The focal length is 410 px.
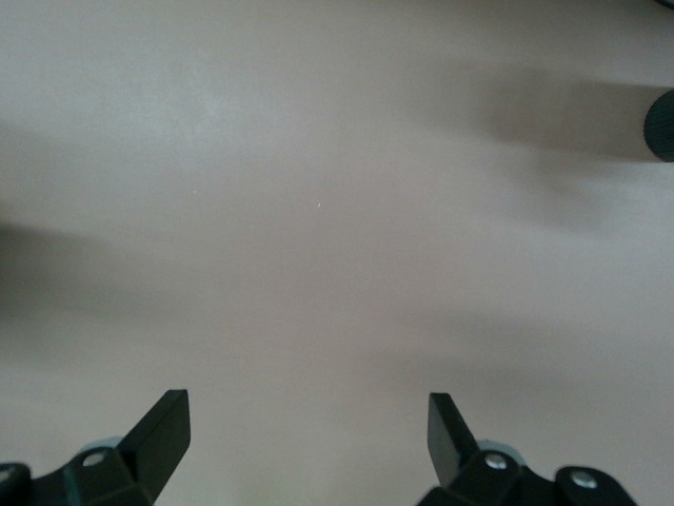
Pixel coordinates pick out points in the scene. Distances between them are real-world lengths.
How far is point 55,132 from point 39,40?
0.12 meters

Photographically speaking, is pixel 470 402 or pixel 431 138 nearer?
pixel 431 138

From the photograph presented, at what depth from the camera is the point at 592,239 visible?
557 mm

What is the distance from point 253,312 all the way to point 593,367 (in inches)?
19.60

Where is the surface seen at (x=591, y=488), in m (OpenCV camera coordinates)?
(0.058, 0.054, 0.092)

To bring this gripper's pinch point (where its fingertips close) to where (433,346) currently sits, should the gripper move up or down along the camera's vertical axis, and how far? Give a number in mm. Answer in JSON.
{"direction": "down", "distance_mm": 72}

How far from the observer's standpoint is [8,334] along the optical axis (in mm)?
599

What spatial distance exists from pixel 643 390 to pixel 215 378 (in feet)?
2.06

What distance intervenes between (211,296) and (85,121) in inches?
11.50

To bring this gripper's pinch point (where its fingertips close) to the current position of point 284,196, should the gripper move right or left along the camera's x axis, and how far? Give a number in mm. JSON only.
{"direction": "left", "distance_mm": 64}

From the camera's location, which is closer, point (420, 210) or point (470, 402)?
point (420, 210)

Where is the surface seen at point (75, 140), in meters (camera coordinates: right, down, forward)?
(-0.363, -0.156, 0.554)

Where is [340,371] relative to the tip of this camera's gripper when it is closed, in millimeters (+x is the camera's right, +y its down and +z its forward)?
(12, 111, 432)

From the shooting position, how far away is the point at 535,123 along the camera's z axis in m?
0.54

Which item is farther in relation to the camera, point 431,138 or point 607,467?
point 607,467

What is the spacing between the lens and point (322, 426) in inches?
23.98

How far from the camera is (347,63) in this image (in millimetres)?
531

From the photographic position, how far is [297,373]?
1.960 feet

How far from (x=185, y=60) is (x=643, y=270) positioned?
68.6 centimetres

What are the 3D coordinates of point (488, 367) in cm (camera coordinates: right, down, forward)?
(21.5, 16.3, 58.9)

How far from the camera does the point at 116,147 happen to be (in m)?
0.55

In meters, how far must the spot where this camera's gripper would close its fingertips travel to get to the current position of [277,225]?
0.42

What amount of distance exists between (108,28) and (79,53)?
5.2cm

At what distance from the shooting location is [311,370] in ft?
1.96

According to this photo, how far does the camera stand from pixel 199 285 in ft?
1.91
